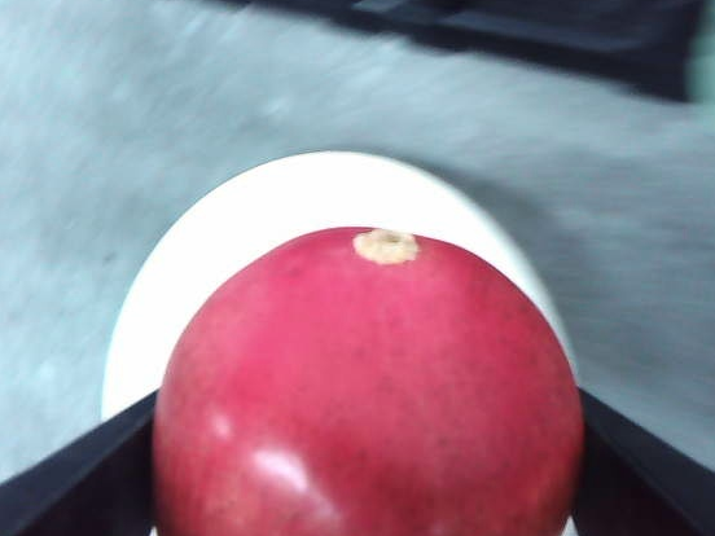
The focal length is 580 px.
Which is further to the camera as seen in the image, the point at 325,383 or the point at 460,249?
the point at 460,249

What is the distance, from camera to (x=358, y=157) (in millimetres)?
243

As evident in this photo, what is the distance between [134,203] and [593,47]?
239 millimetres

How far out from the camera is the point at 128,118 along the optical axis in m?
0.332

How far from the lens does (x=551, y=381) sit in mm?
85

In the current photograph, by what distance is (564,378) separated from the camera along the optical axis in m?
0.088

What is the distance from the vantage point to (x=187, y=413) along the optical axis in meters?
0.081

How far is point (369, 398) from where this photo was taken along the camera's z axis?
74 millimetres

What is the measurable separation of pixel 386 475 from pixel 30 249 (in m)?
0.343

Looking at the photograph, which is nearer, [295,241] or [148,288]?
[295,241]

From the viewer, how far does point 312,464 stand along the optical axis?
7.0cm

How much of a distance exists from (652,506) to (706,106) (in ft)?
0.613

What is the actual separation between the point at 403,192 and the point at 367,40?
0.290ft

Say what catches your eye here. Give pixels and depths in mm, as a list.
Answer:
- pomegranate (367, 403): 73 mm

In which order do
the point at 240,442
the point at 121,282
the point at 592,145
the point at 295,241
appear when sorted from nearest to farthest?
the point at 240,442 < the point at 295,241 < the point at 592,145 < the point at 121,282

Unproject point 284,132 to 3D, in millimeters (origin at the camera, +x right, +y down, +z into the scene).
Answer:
(-36, -67, 288)

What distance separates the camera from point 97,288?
32.3 centimetres

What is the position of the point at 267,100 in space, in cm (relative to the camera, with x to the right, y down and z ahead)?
(-4.5, -8.5, 29.5)
